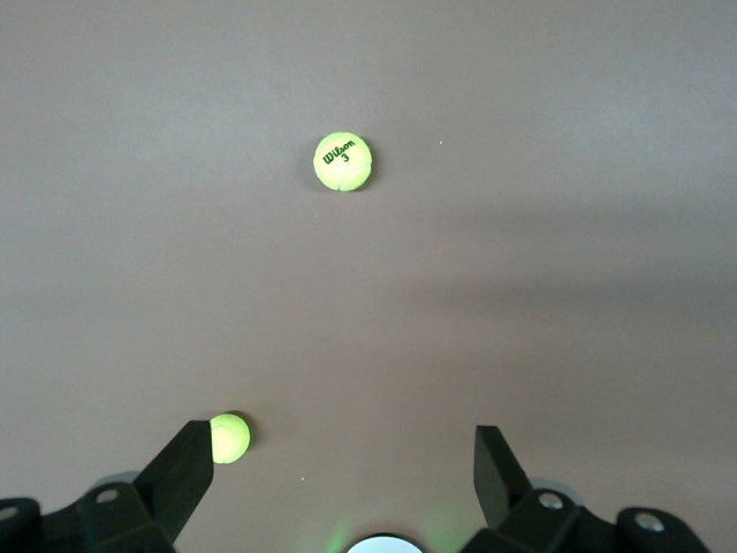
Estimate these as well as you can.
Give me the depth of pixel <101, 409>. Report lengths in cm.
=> 66.8 cm
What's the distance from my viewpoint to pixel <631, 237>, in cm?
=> 57.5 cm
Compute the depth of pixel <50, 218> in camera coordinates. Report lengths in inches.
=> 23.6 in
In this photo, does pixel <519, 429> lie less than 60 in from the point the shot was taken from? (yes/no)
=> yes
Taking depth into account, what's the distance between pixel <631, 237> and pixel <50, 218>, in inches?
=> 30.5 in
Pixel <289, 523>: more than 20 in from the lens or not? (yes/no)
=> yes
